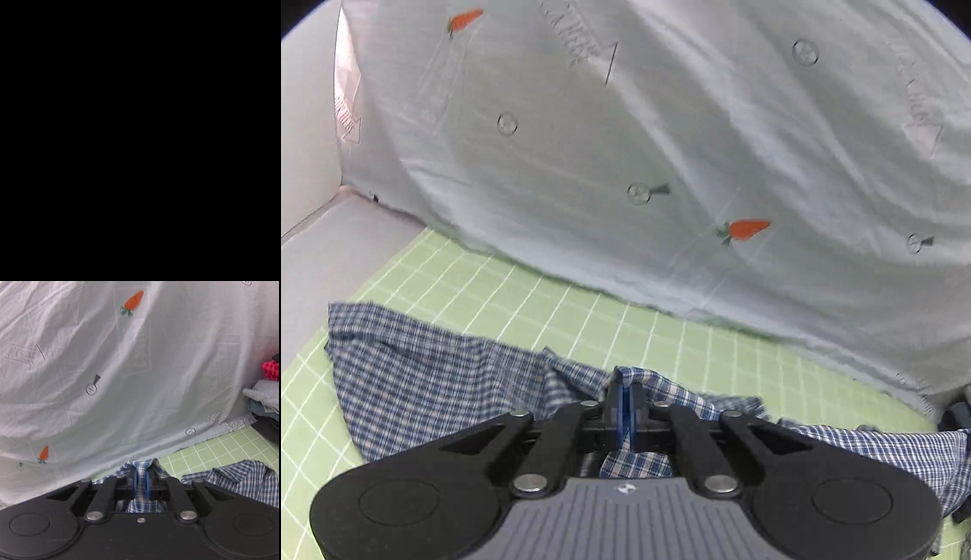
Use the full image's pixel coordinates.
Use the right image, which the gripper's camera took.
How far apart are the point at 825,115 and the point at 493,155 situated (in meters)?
0.404

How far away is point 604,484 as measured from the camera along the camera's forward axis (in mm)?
60

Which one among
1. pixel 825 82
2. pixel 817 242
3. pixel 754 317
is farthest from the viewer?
pixel 754 317

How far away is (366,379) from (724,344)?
41.8cm

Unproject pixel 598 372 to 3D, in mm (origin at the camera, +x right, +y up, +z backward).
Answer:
(-25, -57, -301)

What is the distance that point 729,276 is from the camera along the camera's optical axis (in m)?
0.430

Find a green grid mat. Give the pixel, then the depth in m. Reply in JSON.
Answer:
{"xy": [549, 302], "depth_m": 0.380}

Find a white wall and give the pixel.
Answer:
(308, 150)

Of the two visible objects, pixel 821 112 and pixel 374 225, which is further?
pixel 374 225

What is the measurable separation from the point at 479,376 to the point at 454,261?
182 mm

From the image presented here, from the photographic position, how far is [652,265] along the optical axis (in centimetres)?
43.9

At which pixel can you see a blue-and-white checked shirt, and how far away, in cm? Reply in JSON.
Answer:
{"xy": [424, 379], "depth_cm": 26.9}

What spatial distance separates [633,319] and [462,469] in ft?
1.114

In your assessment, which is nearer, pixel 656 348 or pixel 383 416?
pixel 383 416

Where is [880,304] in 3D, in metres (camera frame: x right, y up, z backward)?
(0.410, 0.014, -0.395)

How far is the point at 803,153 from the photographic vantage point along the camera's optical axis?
0.943ft

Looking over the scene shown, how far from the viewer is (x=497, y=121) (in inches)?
12.81

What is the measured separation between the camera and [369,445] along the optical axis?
20.3cm

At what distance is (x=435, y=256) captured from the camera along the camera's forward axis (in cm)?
38.2

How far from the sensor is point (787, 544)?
3.9cm
